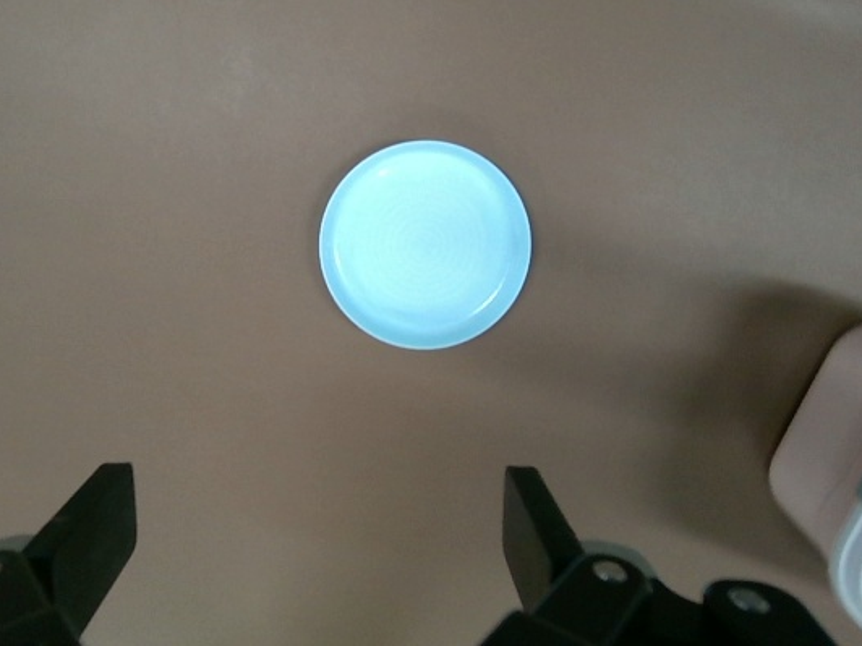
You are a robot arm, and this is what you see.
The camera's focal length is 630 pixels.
- pixel of the blue plate: x=428, y=243
